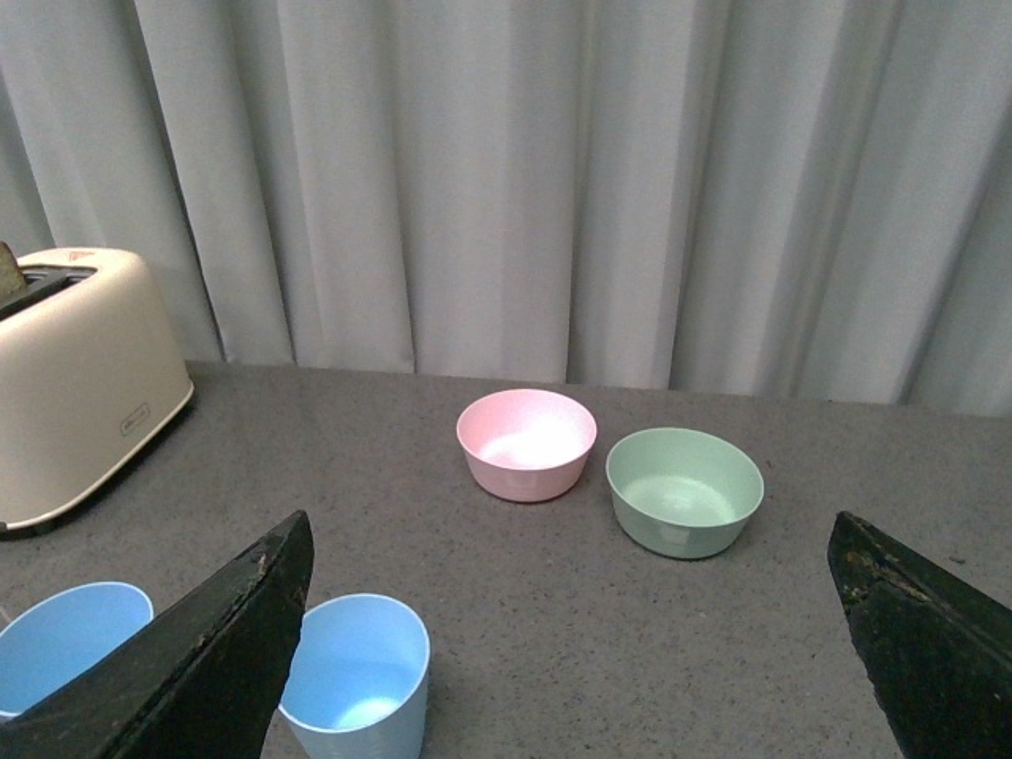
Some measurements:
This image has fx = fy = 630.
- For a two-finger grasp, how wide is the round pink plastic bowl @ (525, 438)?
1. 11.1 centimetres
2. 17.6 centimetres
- 1
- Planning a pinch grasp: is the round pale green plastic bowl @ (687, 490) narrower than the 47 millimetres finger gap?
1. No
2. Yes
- 1
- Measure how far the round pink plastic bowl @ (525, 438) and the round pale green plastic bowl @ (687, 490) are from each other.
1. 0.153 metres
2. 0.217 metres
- 1
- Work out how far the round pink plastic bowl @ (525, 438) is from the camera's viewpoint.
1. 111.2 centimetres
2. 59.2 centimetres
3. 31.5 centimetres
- 2
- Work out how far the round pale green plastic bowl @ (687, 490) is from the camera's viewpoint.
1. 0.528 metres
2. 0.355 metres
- 1
